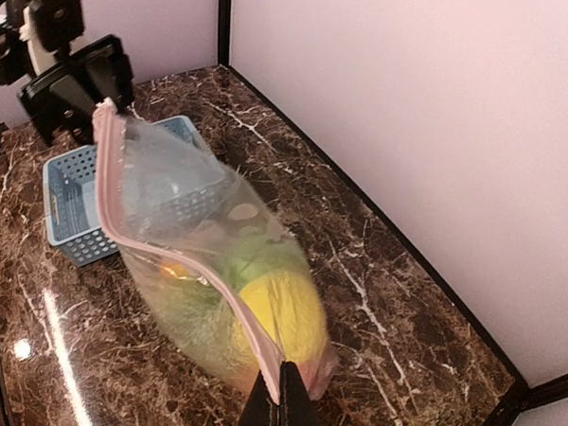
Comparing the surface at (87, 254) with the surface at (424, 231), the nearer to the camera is the surface at (87, 254).
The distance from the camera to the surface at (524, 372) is 16.5 inches.
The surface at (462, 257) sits 19.5 inches from the camera.
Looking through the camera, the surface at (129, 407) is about 13.2 inches away.
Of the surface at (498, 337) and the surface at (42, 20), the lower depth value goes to the surface at (42, 20).
